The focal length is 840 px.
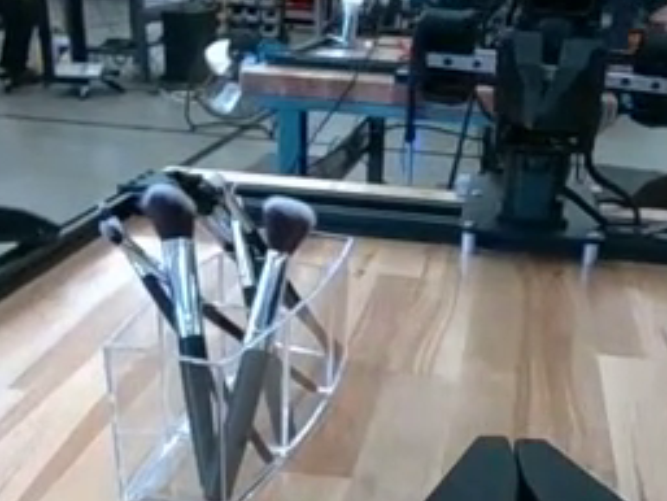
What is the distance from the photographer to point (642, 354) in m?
0.539

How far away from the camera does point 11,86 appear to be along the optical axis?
209.28 inches

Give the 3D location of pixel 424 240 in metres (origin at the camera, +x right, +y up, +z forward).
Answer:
(0.083, 0.008, 0.752)

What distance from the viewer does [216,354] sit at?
0.423 meters

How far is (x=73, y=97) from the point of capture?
17.095ft

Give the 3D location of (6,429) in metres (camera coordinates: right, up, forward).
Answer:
(-0.165, -0.093, 0.447)

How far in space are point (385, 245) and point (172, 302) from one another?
1.224 ft

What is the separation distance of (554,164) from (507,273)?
10.9cm

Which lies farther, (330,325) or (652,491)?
(330,325)

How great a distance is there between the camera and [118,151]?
165.76 inches

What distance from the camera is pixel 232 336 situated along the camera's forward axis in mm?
420

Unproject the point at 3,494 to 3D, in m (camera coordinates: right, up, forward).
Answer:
(-0.147, -0.111, 0.391)

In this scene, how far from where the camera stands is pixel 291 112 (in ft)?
6.413

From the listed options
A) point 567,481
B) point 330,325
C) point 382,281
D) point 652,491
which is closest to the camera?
point 567,481

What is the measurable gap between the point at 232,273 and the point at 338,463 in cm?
11.0

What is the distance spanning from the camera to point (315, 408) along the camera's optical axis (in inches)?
18.12

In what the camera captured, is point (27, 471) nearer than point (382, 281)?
Yes

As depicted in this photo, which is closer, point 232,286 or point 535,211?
point 232,286

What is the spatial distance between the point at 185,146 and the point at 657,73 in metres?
3.895

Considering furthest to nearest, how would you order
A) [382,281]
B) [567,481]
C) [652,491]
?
[382,281] > [652,491] > [567,481]

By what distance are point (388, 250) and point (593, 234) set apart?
0.181m

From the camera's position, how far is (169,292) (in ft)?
1.278

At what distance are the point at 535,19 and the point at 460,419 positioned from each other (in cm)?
27.1
